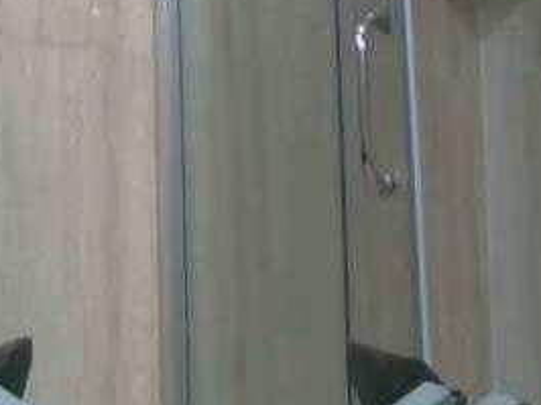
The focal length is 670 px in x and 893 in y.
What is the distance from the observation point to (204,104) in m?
1.031

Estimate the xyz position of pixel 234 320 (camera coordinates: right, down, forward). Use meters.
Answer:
(-0.055, 0.124, 0.959)

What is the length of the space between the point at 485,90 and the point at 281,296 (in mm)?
884

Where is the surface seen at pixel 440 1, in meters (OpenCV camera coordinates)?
(0.362, -0.335, 1.512)

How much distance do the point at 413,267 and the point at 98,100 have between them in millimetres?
517

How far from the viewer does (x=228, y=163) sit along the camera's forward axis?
972 mm

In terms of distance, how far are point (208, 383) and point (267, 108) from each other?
331 millimetres

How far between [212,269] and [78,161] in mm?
239

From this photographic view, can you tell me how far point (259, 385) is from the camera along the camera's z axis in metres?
0.922

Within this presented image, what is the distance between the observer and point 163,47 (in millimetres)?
1061

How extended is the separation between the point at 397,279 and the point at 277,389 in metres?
0.216

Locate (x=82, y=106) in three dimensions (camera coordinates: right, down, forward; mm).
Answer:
(-292, -112, 988)

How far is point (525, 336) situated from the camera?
1524 mm

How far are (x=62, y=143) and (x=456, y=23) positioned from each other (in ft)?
3.117

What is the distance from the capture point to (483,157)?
5.184ft

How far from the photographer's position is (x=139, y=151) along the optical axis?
41.22 inches

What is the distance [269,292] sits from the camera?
90.2cm

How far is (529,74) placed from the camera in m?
1.505
